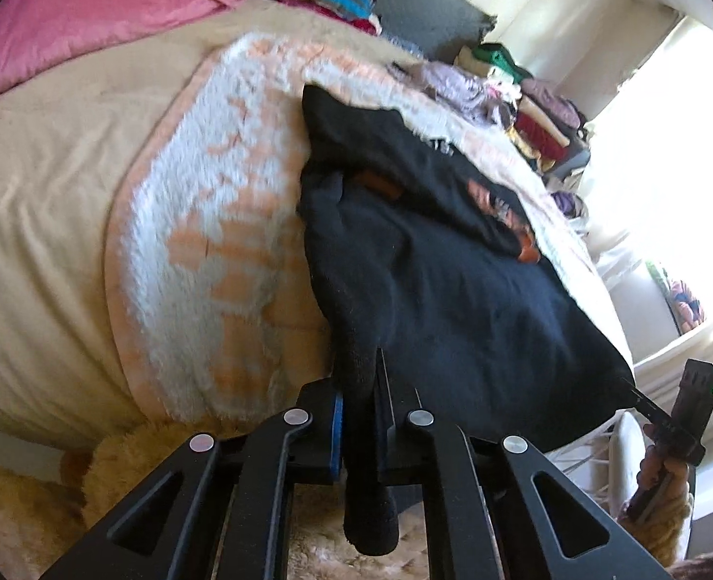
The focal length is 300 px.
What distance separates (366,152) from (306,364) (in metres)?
0.20

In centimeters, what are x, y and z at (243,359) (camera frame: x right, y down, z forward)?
(-6.0, 3.7, 15.0)

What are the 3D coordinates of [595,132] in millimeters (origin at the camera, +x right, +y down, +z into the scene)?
(1807, -1178, 1511)

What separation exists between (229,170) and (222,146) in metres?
0.04

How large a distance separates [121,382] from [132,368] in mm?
11

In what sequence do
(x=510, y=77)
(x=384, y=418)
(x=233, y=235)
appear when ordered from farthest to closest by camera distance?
1. (x=510, y=77)
2. (x=233, y=235)
3. (x=384, y=418)

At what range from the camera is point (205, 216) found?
17.0 cm

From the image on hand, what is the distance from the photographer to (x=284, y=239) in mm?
194

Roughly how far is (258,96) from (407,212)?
8.61 inches

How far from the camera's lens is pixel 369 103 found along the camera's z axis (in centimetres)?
42.8

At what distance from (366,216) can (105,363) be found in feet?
0.62

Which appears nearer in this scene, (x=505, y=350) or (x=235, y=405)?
(x=235, y=405)

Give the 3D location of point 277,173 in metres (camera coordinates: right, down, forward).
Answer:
(-0.065, -0.095, 0.229)

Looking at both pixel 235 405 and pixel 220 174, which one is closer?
pixel 235 405

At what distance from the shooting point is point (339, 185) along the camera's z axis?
0.22 m

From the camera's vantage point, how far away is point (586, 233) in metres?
1.46

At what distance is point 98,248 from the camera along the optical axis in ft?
0.41

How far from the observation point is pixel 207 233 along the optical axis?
0.17m

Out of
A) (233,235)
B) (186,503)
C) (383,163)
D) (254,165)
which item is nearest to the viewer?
(186,503)

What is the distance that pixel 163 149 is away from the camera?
0.18 meters

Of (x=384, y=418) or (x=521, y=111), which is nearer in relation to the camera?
(x=384, y=418)

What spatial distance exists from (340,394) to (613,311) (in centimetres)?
84.3

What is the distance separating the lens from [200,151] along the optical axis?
0.20 metres
